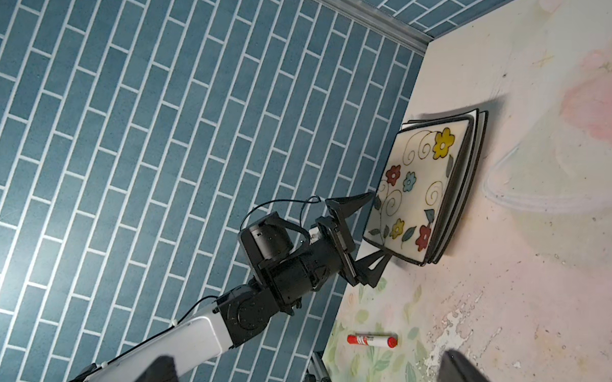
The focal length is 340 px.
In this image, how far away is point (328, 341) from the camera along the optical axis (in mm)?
788

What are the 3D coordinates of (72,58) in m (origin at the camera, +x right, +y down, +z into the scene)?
(-0.457, -0.243, 0.658)

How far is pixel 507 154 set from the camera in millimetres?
460

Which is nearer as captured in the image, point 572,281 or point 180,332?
point 572,281

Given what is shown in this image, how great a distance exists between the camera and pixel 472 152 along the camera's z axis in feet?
1.59

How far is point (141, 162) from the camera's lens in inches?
27.82

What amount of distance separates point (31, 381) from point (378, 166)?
33.56 inches

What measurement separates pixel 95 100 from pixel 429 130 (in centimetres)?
63.9

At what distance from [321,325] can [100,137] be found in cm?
62.2

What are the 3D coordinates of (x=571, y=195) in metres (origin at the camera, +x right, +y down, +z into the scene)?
(0.276, 0.003, 0.363)

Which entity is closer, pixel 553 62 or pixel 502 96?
pixel 553 62

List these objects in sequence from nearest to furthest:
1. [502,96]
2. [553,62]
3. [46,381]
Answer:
[553,62]
[502,96]
[46,381]

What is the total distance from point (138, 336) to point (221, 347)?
40.2 cm

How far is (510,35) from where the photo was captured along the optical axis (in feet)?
1.71

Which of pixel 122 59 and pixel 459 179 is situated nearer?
pixel 459 179

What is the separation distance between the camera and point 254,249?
491 mm

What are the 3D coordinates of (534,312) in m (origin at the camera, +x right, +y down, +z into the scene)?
(0.236, 0.116, 0.366)

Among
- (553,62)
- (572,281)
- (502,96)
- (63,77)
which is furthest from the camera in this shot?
(63,77)

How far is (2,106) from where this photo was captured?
641mm

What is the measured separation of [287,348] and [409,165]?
502 mm

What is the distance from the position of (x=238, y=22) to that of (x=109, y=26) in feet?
0.83

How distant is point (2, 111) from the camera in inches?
25.26

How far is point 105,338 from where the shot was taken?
0.73 meters
